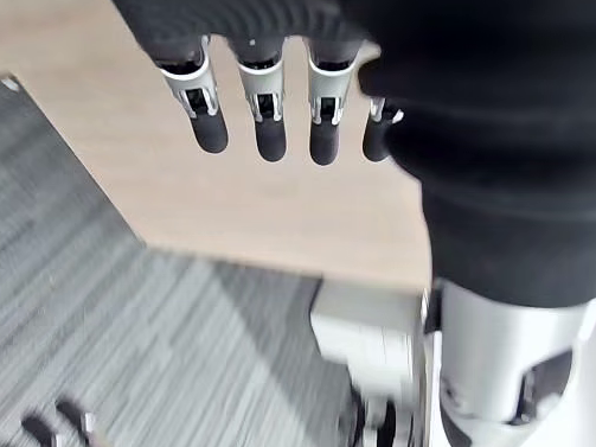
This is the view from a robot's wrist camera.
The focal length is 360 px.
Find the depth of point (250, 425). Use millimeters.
around 1380 mm

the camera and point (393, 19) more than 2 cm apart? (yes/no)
yes

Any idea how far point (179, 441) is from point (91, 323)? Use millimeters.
around 494 mm

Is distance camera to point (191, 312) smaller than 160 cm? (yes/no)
yes

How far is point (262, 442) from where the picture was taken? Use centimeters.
around 147.7 cm

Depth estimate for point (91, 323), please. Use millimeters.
around 784 mm

